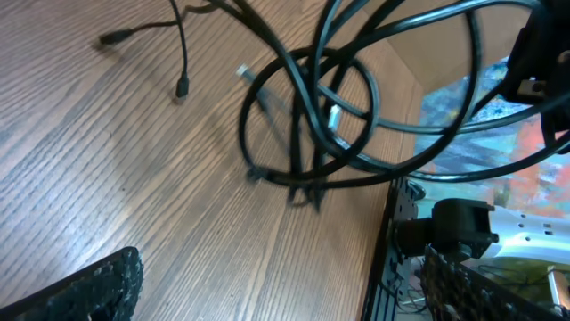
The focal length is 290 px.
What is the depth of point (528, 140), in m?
0.902
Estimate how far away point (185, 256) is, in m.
0.314
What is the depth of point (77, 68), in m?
0.303
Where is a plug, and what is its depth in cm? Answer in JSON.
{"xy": [111, 38], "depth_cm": 33.5}
